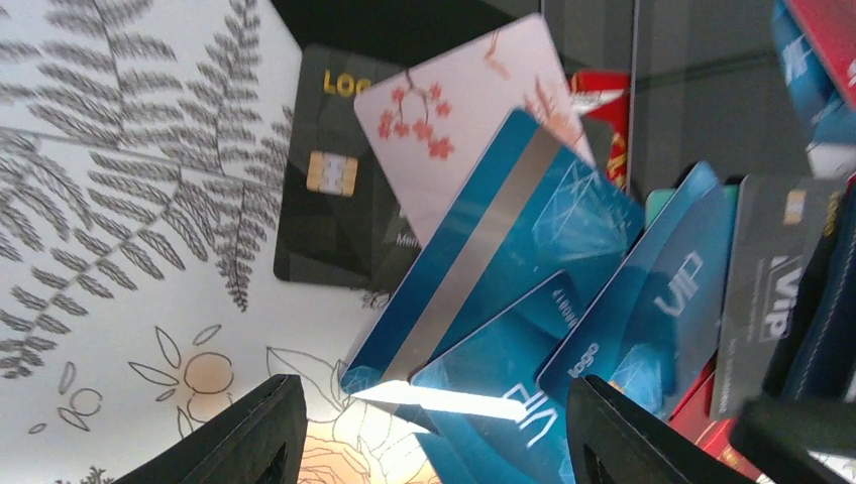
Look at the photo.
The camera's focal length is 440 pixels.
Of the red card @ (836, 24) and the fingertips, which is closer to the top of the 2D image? The red card @ (836, 24).
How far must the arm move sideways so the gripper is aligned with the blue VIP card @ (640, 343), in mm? 63 mm to the right.
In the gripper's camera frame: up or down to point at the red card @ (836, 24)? Up.
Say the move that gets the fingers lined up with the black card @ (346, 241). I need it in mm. 22 mm to the left, then 27 mm up.
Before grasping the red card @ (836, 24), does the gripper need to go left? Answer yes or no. No.
